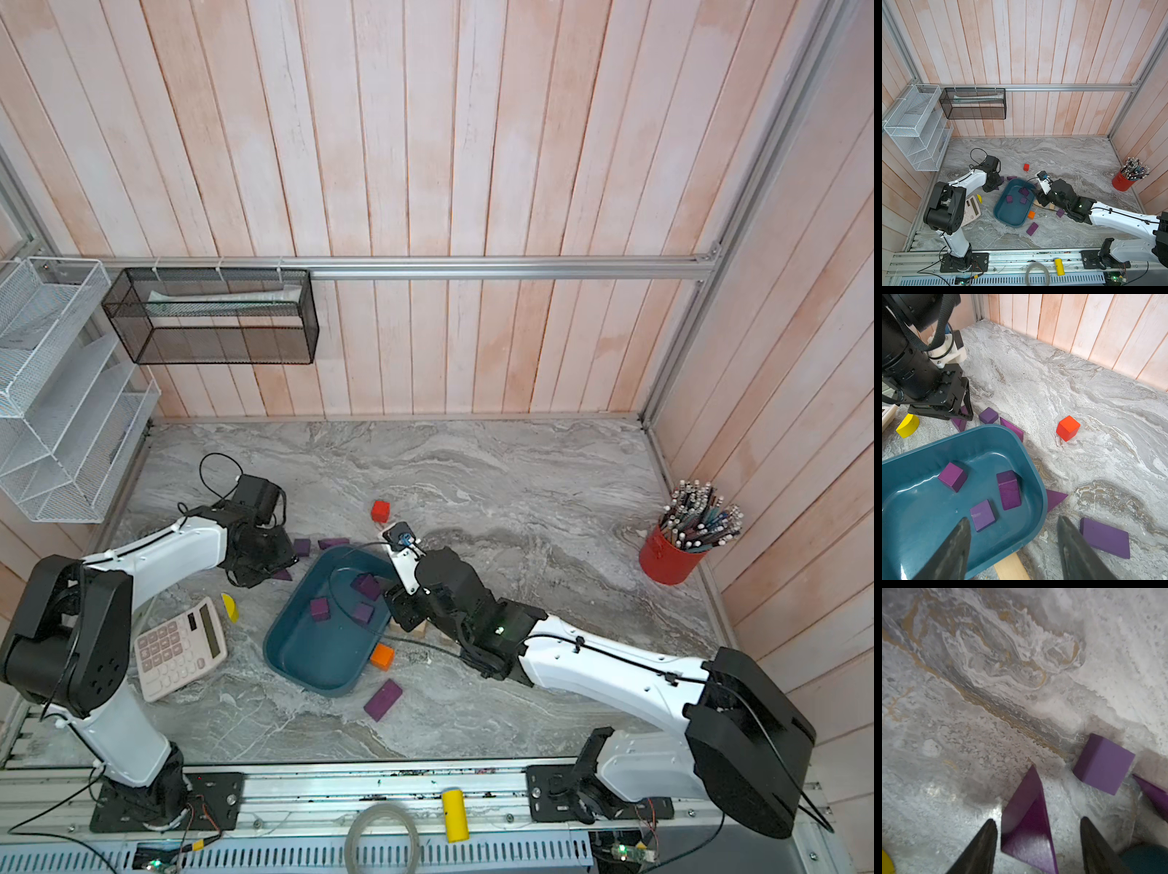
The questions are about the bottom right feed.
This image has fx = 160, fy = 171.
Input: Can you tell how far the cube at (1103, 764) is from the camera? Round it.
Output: 10 centimetres.
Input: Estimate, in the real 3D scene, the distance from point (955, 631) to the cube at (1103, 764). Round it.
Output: 11 centimetres.
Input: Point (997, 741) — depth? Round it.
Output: 10 centimetres.
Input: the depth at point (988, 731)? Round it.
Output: 10 centimetres.
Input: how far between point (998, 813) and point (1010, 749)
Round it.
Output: 4 centimetres.
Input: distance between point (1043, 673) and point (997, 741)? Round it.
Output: 5 centimetres.
